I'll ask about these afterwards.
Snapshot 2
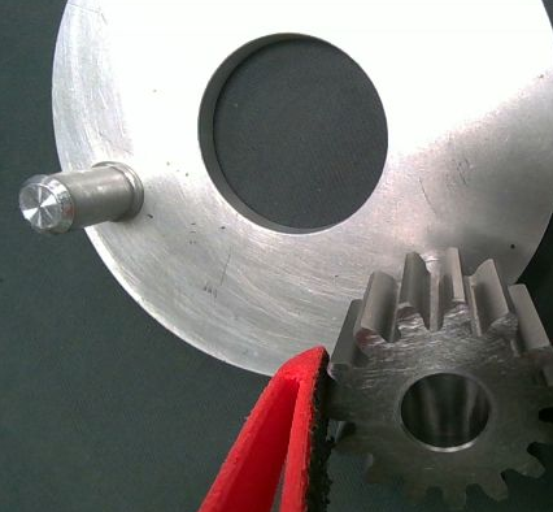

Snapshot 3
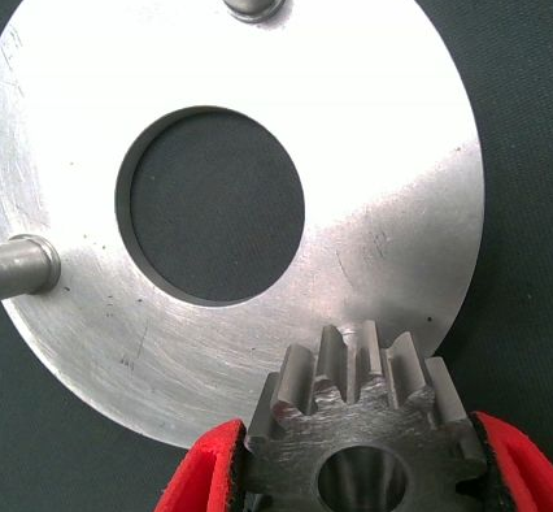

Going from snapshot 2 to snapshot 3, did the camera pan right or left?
right
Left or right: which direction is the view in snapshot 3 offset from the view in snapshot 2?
right
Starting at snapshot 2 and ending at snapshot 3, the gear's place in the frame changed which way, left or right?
left
